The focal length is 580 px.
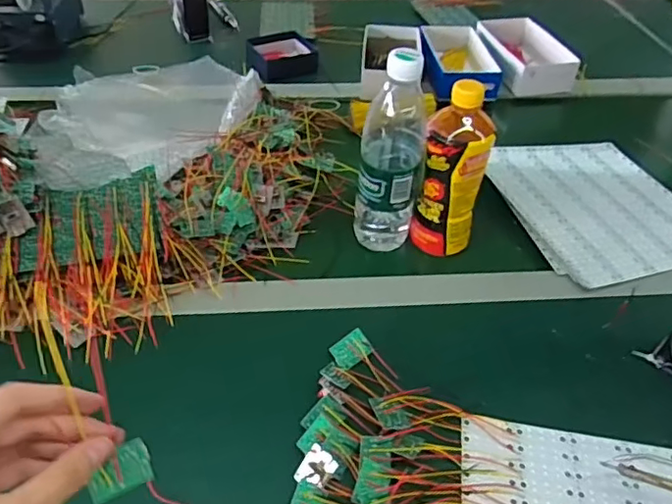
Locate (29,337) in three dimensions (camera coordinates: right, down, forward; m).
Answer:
(-0.286, 0.080, 0.530)

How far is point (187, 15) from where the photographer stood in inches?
40.81

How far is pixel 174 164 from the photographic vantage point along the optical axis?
0.74 metres

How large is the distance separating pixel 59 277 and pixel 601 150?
2.371 feet

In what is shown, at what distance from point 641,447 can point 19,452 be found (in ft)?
1.58

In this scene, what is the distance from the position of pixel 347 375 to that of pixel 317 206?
10.13 inches

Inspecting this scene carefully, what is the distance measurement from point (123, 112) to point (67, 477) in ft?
2.23

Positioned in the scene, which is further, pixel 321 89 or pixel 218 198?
pixel 321 89

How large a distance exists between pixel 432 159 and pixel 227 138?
0.979 feet

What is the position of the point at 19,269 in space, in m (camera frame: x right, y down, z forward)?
(-0.311, 0.017, 0.559)

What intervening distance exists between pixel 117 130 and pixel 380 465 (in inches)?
23.94

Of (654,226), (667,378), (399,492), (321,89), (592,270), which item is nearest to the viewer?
(399,492)

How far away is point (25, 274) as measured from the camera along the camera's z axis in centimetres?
56.1

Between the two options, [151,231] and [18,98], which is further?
[18,98]

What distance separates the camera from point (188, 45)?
1.09 metres

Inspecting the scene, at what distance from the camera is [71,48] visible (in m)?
1.04

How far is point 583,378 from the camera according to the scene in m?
0.57

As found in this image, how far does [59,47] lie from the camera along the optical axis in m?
1.02

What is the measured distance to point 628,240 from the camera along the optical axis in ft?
2.26

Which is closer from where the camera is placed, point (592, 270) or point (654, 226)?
point (592, 270)

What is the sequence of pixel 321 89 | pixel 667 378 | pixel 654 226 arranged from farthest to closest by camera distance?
pixel 321 89 → pixel 654 226 → pixel 667 378

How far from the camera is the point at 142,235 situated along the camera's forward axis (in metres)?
0.59

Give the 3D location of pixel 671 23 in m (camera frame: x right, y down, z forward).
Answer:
(0.668, -0.456, 1.197)
